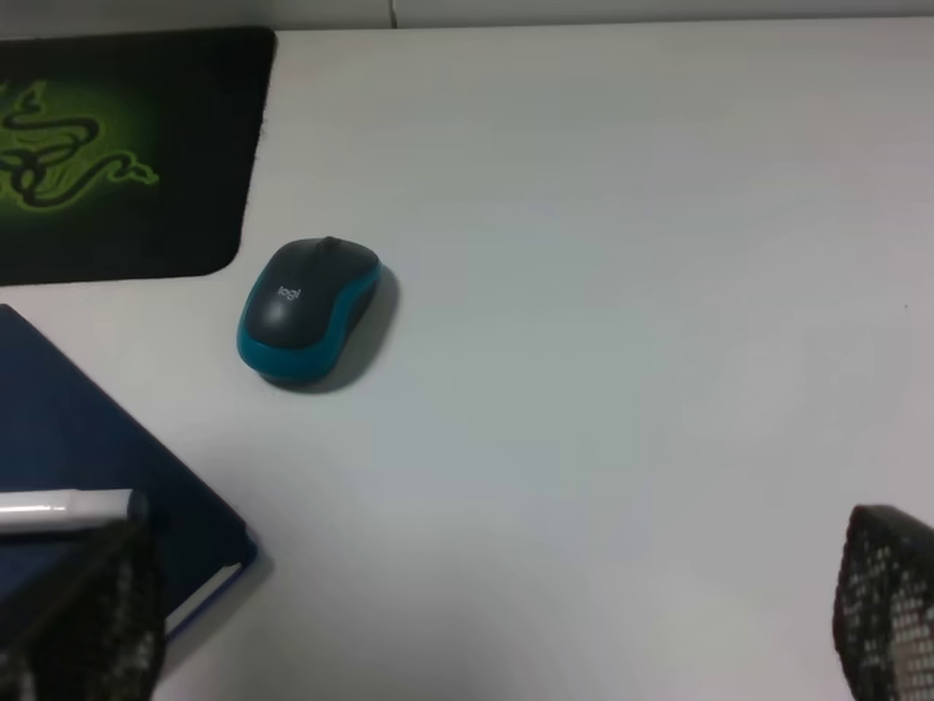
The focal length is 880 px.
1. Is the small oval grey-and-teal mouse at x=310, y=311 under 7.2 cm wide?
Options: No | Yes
Yes
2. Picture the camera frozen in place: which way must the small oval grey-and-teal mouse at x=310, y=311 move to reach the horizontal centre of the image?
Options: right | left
right
